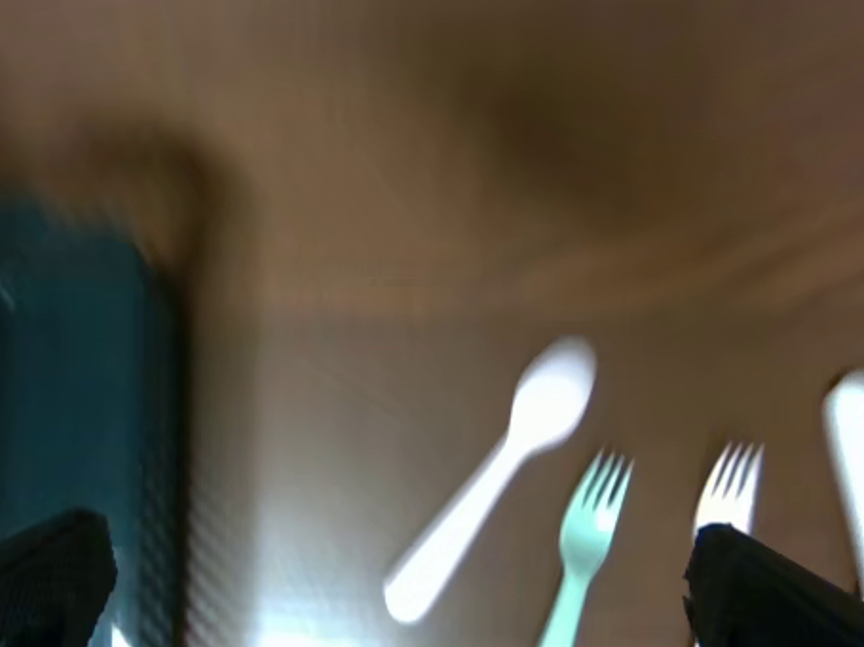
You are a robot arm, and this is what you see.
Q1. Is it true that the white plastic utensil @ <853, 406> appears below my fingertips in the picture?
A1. No.

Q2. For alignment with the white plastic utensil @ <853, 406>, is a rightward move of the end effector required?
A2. Yes.

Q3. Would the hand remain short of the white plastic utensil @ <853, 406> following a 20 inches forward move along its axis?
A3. No.

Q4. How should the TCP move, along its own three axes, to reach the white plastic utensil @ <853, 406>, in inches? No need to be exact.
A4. 9 to the right; 3 down; 8 forward

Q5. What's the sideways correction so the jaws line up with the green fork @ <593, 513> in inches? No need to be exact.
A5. 4 to the right

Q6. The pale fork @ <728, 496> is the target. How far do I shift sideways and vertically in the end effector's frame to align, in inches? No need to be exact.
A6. 6 to the right; 5 down

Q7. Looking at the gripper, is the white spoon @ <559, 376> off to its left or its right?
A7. right

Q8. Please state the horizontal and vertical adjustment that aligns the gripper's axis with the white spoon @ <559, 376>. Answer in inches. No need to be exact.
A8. 3 to the right; 3 down

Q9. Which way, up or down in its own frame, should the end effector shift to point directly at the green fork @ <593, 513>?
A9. down

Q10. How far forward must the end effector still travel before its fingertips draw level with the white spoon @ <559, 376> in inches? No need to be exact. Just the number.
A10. 8

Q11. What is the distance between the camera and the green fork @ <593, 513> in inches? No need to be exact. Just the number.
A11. 12

